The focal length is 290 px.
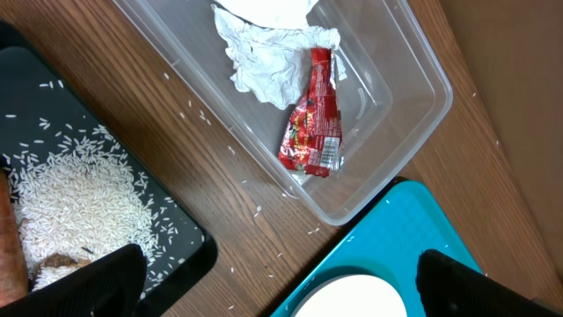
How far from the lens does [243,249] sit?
0.32 m

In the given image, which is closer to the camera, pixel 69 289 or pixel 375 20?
pixel 69 289

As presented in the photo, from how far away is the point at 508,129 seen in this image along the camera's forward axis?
0.44 meters

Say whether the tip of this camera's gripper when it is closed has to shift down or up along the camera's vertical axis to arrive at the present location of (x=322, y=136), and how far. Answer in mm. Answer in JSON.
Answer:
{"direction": "up", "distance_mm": 59}

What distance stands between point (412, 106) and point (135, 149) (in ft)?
0.95

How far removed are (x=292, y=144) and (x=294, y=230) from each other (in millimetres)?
106

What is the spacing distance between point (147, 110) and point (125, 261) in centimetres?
22.7

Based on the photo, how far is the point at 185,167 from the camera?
0.29 m

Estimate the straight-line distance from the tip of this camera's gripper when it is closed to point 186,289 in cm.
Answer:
22.7

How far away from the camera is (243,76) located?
29.4 centimetres

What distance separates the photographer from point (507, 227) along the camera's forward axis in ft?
1.60

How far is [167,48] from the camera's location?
0.900 ft

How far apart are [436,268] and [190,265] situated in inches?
10.45

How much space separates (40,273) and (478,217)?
0.57m

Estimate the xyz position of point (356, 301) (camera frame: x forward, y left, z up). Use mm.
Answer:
(378, -99, -189)

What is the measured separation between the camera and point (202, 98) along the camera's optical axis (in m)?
0.29

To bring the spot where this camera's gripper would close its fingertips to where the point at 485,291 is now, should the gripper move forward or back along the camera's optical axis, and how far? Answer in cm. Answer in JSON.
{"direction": "back", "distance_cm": 2.9}

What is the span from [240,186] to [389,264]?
0.793ft

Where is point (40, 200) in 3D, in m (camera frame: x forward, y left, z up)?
(0.250, 0.214, -0.036)

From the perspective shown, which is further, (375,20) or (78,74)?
(375,20)

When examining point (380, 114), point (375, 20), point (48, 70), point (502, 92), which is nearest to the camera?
point (48, 70)

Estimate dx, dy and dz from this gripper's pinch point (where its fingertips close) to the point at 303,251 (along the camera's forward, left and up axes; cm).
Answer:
(25.6, -2.7, -7.9)

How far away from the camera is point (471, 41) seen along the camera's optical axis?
40.1cm

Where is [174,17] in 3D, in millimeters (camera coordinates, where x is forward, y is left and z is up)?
(274, 104, 138)

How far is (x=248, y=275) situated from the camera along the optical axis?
32.9 centimetres

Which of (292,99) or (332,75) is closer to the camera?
(332,75)

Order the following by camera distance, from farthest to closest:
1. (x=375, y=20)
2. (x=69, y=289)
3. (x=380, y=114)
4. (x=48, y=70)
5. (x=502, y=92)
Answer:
1. (x=502, y=92)
2. (x=380, y=114)
3. (x=375, y=20)
4. (x=48, y=70)
5. (x=69, y=289)
